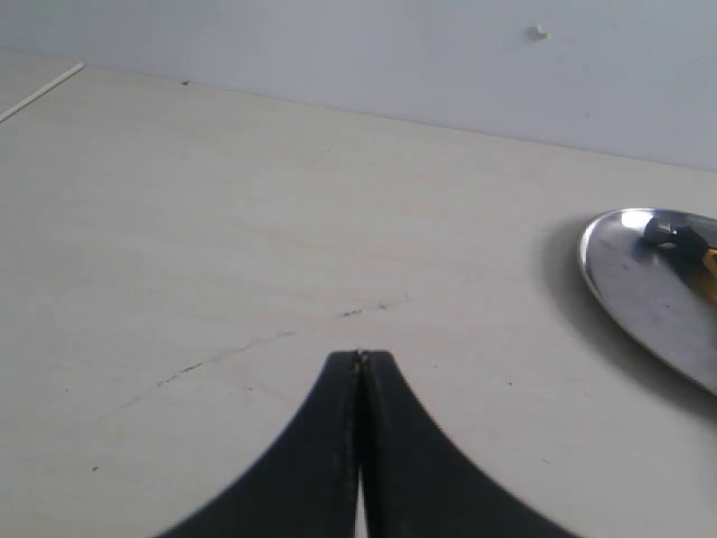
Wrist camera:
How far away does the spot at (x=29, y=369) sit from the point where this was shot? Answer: Around 31.5 centimetres.
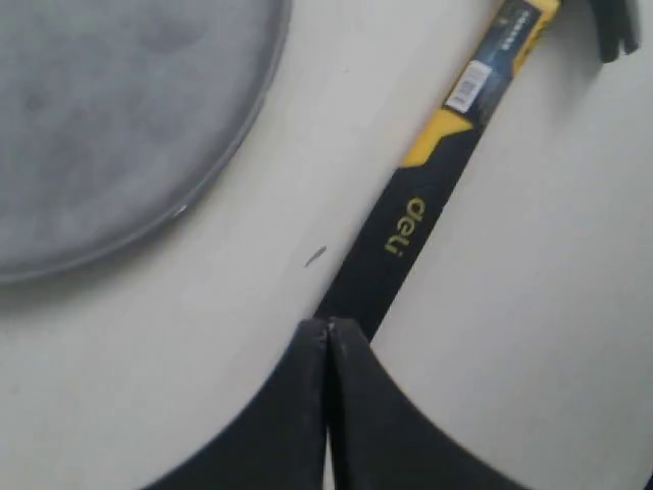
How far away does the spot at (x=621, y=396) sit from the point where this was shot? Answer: Around 26.5 centimetres.
